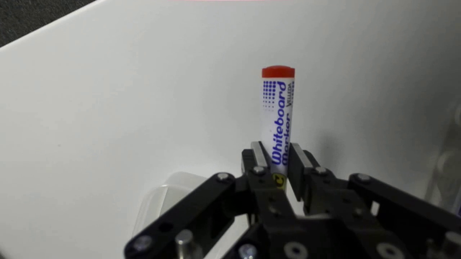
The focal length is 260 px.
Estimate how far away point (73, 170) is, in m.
0.293
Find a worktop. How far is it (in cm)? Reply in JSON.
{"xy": [144, 108], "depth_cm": 26.9}
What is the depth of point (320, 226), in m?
0.096
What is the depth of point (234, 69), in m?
0.255
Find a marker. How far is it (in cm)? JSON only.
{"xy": [277, 115], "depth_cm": 15.7}
